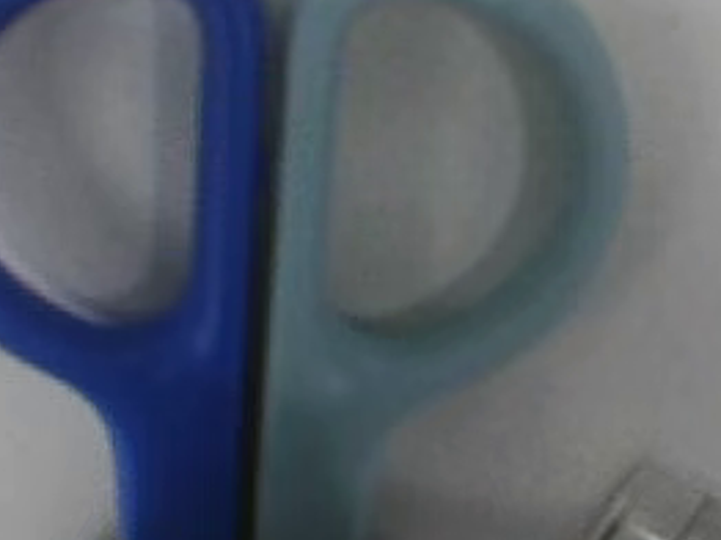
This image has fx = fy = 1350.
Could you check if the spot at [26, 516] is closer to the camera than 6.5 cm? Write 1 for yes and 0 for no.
0
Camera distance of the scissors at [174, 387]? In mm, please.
Around 101 mm
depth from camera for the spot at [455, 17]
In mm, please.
Around 102 mm
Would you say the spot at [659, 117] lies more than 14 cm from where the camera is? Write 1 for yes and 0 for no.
0
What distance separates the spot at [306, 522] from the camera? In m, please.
Around 0.106 m
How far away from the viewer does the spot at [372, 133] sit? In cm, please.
Around 10.4 cm
